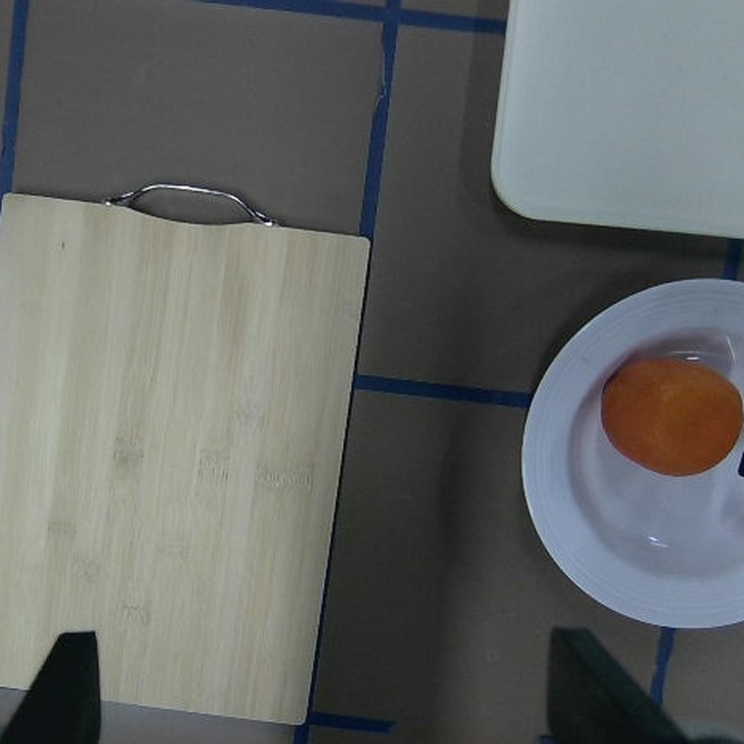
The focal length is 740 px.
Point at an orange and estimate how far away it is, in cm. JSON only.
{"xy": [671, 412], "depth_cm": 42.6}
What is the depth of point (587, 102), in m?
0.470
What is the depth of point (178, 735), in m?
0.515
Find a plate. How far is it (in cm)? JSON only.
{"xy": [666, 549], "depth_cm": 49.0}
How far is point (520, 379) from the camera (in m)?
0.491
